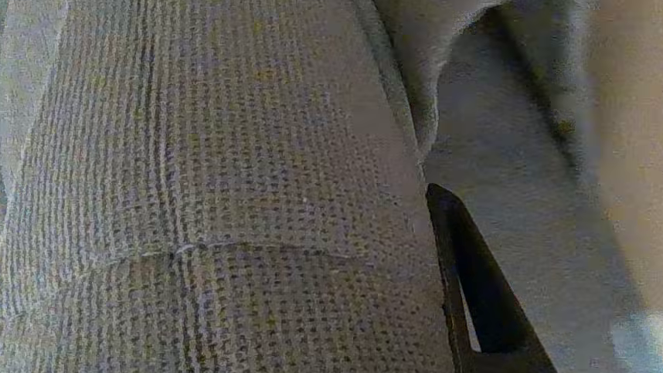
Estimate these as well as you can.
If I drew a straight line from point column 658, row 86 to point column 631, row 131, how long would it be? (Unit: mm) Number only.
16
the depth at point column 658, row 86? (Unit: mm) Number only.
140
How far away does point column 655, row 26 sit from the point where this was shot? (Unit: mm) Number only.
138
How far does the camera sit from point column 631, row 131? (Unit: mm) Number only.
150
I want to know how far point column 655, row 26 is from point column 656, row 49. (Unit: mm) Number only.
6
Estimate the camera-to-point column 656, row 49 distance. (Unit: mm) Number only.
139
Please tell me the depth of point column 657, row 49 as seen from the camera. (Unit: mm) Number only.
138
